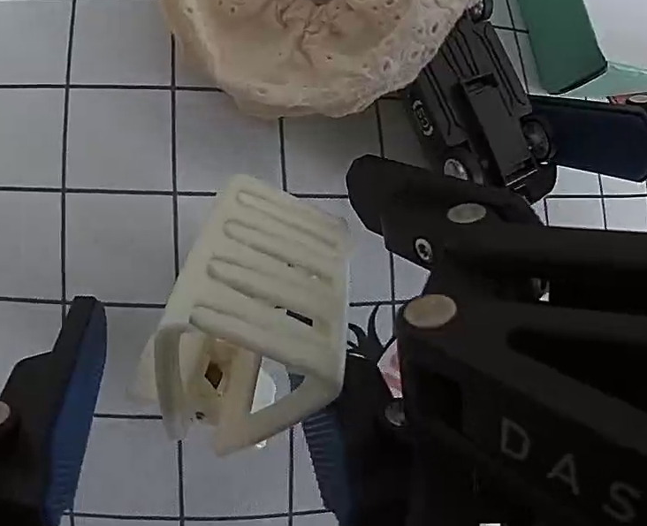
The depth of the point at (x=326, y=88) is 12.4 centimeters.
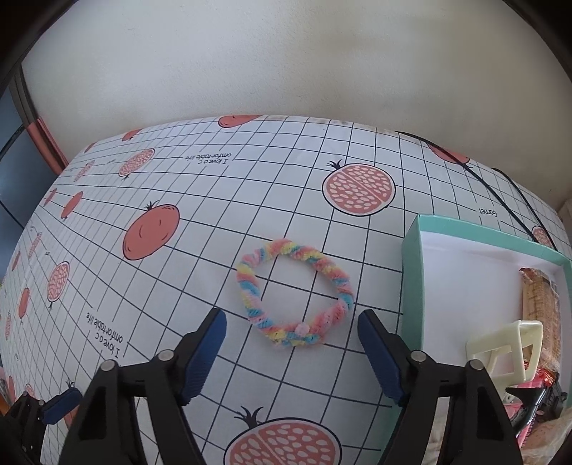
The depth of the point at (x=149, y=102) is 35.6 centimeters.
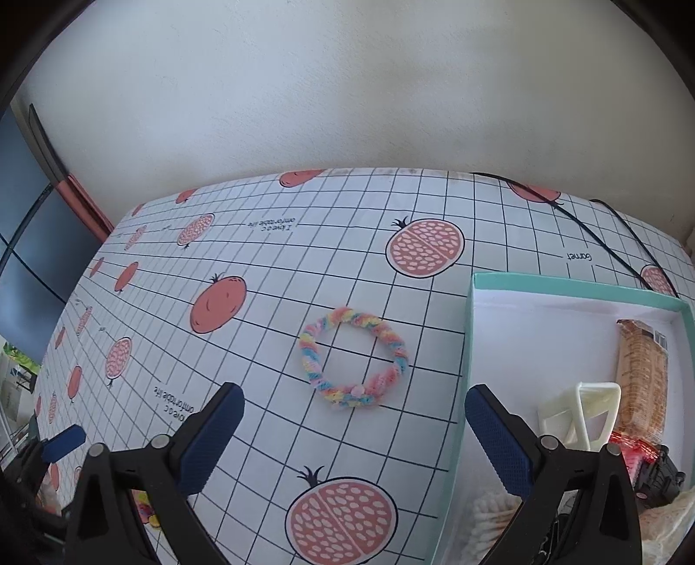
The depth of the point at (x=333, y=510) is 12.6 centimeters.
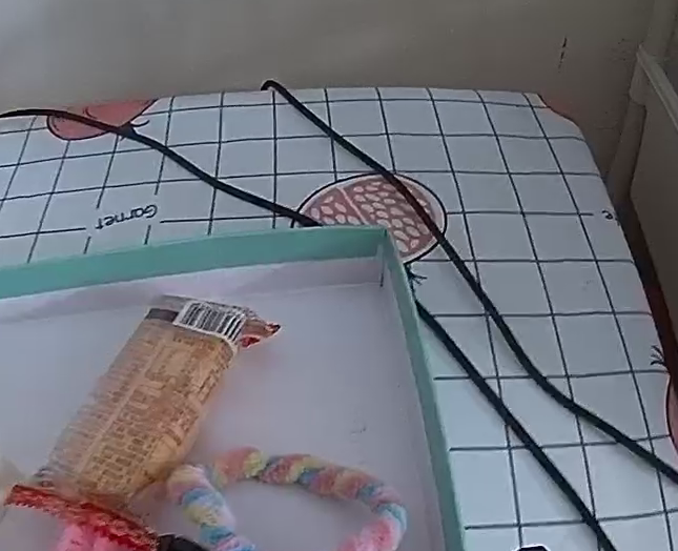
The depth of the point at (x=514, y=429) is 22.6 centimeters.
